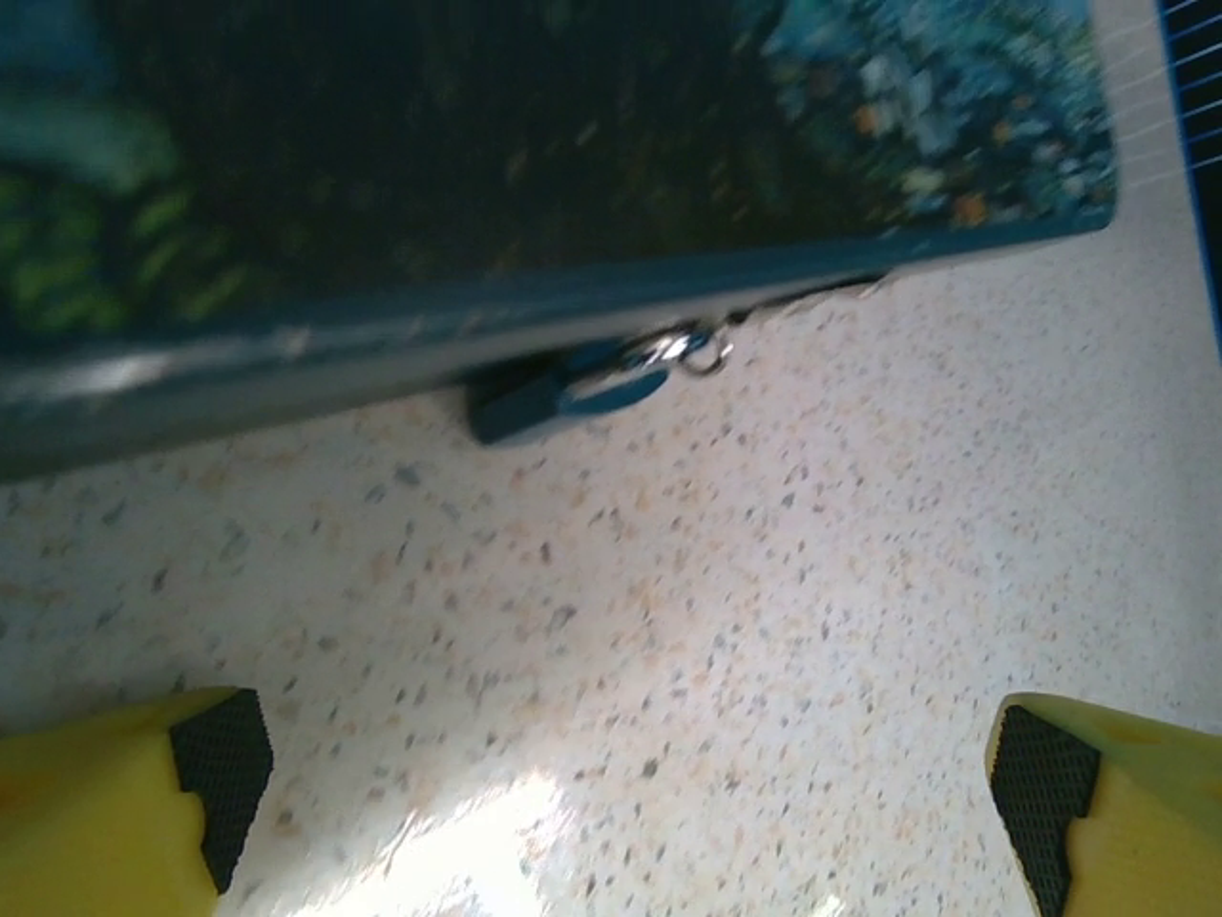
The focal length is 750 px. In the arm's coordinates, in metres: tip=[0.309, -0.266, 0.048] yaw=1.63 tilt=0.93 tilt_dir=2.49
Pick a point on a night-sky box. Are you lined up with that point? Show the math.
Night-sky box: at (573, 172)
Where the gripper would land, going straight down: (471, 697)
Gap right in the picture ≈ -0.036 m, ignoring height (the point only appears right of the landing spot because of the viewpoint)
Gap up in the picture ≈ 0.045 m
Picture right, in the arm's axes = (cos(yaw), sin(yaw)) = (cos(1.63), sin(1.63)) = (-0.059, 0.998)
Picture up, in the arm's axes = (-sin(yaw), cos(yaw)) = (-0.998, -0.059)
Move = gap right * picture right + gap up * picture up = -0.036 * (-0.059, 0.998) + 0.045 * (-0.998, -0.059) = (-0.043, -0.039) m
Target = tip + move = (0.309, -0.266) + (-0.043, -0.039) = (0.266, -0.305) m
Length of the move = sqrt((-0.043)^2 + (-0.039)^2) = 0.058 m
Lined up (within 0.02 m)? 0.058 >= 0.02, so no
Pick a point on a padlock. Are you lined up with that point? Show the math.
Padlock: at (568, 394)
Where the gripper would land, going straight down: (471, 697)
Gap right in the picture ≈ 0.003 m
Gap up in the picture ≈ 0.047 m
Picture right, in the arm's axes = (cos(yaw), sin(yaw)) = (cos(1.63), sin(1.63)) = (-0.059, 0.998)
Picture up, in the arm's axes = (-sin(yaw), cos(yaw)) = (-0.998, -0.059)
Move = gap right * picture right + gap up * picture up = 0.003 * (-0.059, 0.998) + 0.047 * (-0.998, -0.059) = (-0.047, 0.000) m
Target = tip + move = (0.309, -0.266) + (-0.047, 0.000) = (0.262, -0.266) m
Length of the move = sqrt((-0.047)^2 + 0.000^2) = 0.047 m
Lined up (within 0.02 m)? 0.047 >= 0.02, so no
